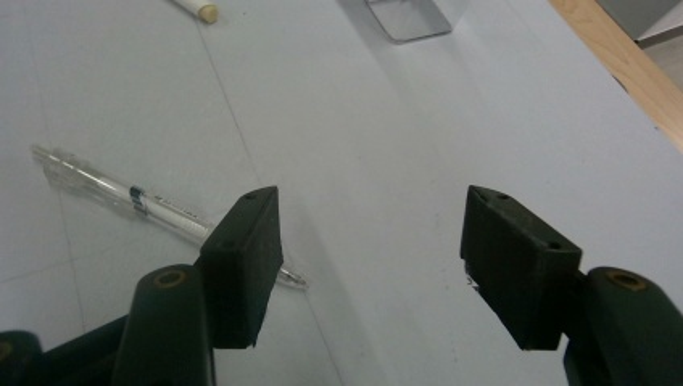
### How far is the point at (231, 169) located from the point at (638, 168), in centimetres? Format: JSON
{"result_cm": 28.2}

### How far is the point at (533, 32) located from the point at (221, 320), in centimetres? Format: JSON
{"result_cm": 32.9}

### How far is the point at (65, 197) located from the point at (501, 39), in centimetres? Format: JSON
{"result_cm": 31.2}

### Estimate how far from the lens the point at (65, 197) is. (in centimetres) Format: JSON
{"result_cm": 16.9}

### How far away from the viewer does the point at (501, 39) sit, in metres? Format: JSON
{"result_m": 0.279}

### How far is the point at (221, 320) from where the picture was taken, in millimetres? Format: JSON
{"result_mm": 73}

